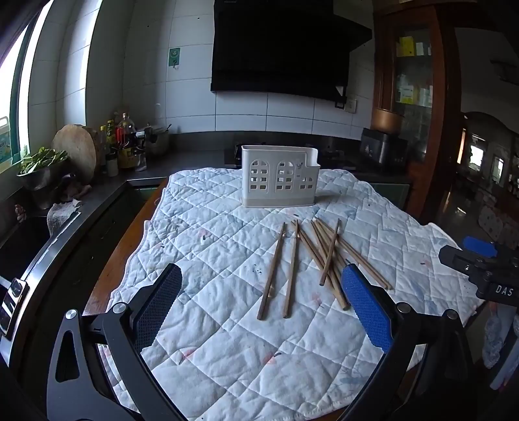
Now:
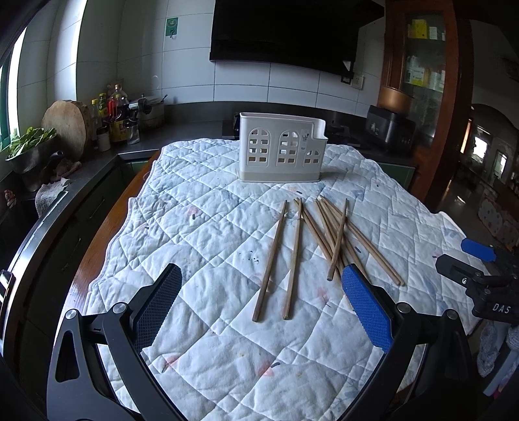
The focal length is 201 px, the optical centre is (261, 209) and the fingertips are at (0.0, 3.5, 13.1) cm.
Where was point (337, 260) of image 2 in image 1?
[328, 269]
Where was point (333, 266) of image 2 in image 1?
[325, 274]
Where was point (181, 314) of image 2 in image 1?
[196, 315]
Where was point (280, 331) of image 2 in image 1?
[281, 327]
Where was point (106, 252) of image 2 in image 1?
[125, 267]
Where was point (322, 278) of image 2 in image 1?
[316, 285]
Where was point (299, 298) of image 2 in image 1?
[297, 301]
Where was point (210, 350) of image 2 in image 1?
[221, 344]
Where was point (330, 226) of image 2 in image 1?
[323, 242]
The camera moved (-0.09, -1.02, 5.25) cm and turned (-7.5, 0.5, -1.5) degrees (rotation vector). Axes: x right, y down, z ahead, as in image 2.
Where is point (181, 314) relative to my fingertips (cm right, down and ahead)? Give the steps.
In image 1: (196, 315)
Lens distortion: large, but it has little effect on this depth
Corrected for the turn = (196, 315) rotated by (7.5, -0.5, 1.5) degrees = (196, 282)
Disparity in y = 282 − 314 = -32 px
Pixels from centre = 282 − 209 = 73 px
Depth = (focal length × move down − pixels from centre × move ahead) / disparity = (201 × (-1.02) − 73 × 5.25) / (-32) = (-205.02 − 383.25) / (-32) = -588.27 / (-32) = 18.4 cm
Right of the camera ≈ -8.8 cm
Down from the camera ≈ 11.5 cm
Offset = (right, down, depth) − fingertips = (-8.8, 11.5, 18.4) − (0.0, 3.5, 13.1) = (-8.8, 8.0, 5.3) cm
Would the fingertips close on that exact spot? no
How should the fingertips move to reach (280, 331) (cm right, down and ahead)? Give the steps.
In image 1: (281, 327)
Lens distortion: large, but it has little effect on this depth
Corrected for the turn = (281, 327) rotated by (7.5, -0.5, 1.5) degrees = (275, 294)
Disparity in y = 294 − 331 = -37 px
Pixels from centre = 294 − 209 = 85 px
Depth = (focal length × move down − pixels from centre × move ahead) / disparity = (201 × (-1.02) − 85 × 5.25) / (-37) = (-205.02 − 446.25) / (-37) = -651.27 / (-37) = 17.6 cm
Right of the camera ≈ 1.9 cm
Down from the camera ≈ 12.4 cm
Offset = (right, down, depth) − fingertips = (1.9, 12.4, 17.6) − (0.0, 3.5, 13.1) = (1.9, 8.9, 4.5) cm
Would the fingertips close on that exact spot? no
